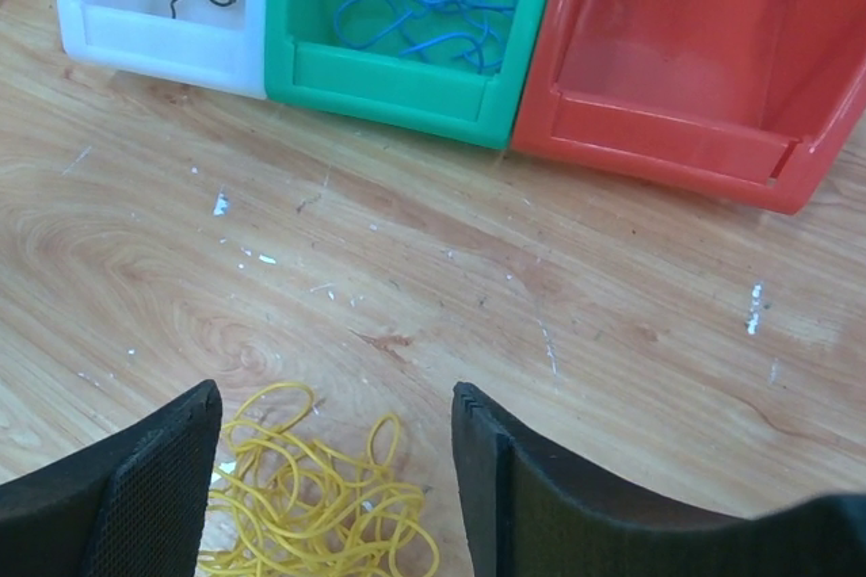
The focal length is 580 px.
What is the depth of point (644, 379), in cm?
24.5
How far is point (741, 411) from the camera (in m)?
0.235
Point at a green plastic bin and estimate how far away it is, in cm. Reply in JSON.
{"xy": [443, 98], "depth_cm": 25.9}
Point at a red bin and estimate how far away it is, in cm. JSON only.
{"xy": [702, 95], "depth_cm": 28.6}
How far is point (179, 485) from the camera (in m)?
0.115
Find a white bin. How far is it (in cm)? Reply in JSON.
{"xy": [203, 48], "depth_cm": 28.6}
